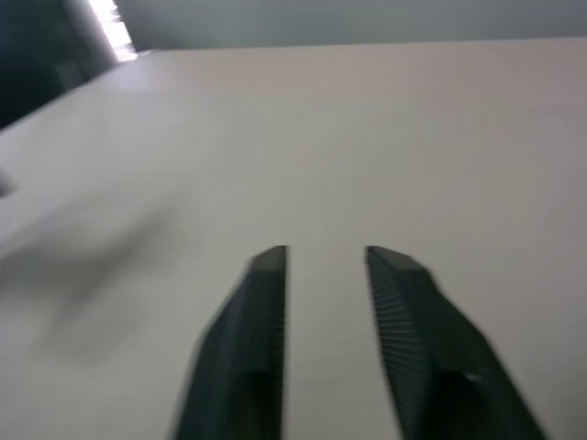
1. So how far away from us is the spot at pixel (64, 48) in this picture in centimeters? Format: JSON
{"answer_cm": 91.2}
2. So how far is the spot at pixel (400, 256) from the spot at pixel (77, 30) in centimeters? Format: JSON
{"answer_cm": 112.3}
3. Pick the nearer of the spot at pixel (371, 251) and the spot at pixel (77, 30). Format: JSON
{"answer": "spot at pixel (371, 251)"}
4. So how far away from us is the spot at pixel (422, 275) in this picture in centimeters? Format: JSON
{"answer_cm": 7.6}
